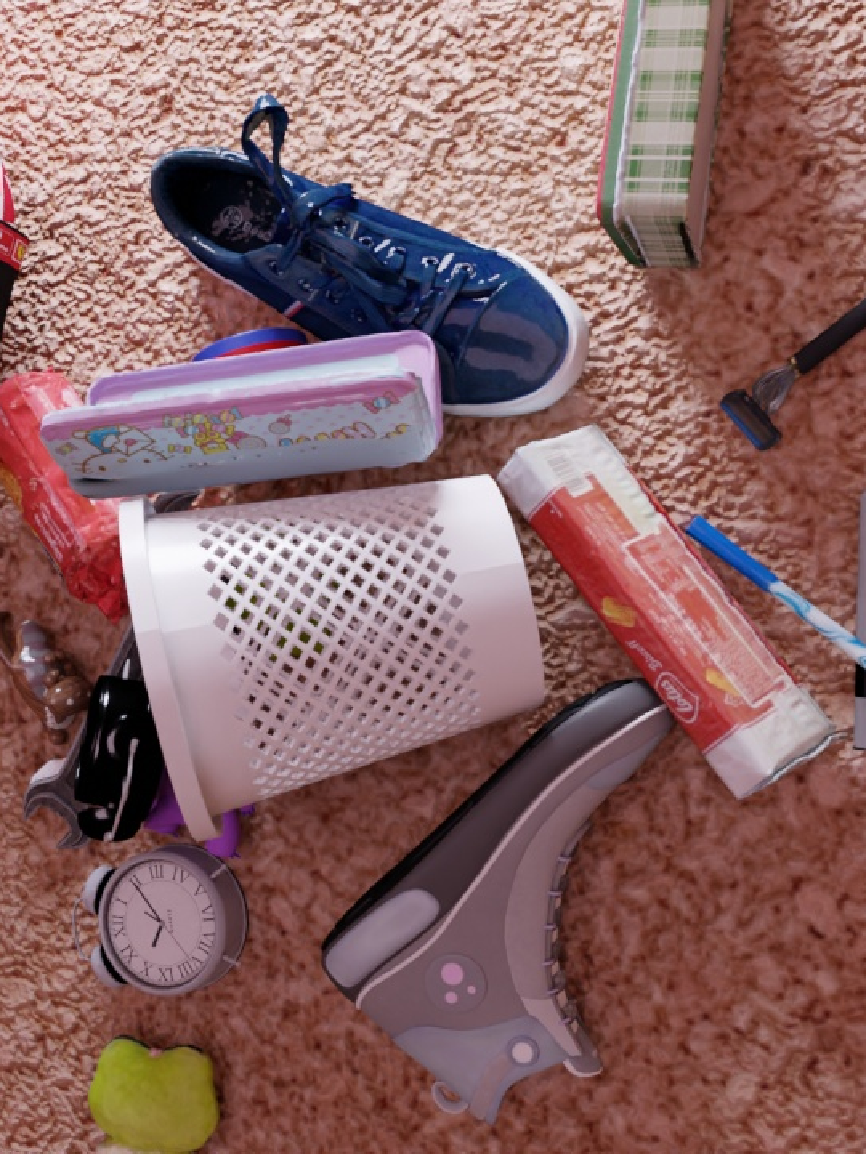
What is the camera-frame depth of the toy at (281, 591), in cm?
92.7
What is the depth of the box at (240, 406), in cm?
81.6
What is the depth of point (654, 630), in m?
0.79
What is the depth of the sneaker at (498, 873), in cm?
82.6
